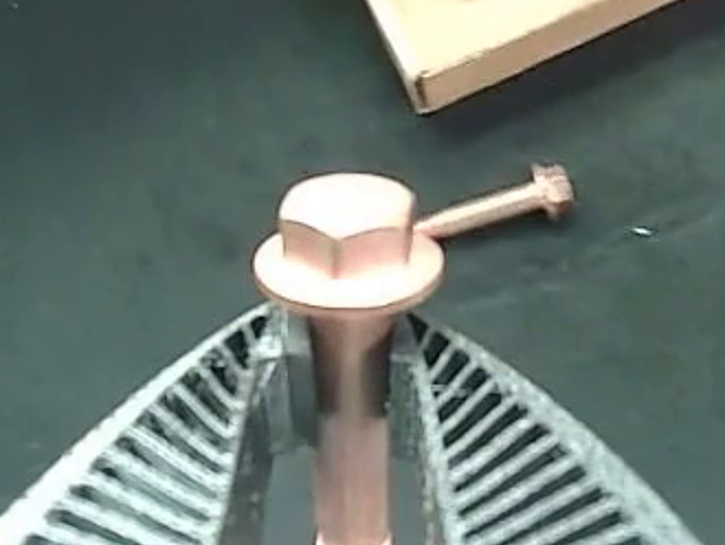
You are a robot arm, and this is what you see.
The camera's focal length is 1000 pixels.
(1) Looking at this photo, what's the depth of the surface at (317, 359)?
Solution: 12.7 cm
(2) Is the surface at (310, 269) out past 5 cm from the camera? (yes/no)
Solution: yes
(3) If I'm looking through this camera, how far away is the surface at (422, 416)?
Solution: 11.0 cm
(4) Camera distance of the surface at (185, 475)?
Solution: 10.0 cm
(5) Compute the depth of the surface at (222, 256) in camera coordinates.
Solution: 35.6 cm
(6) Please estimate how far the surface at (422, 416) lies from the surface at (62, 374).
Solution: 26.7 cm
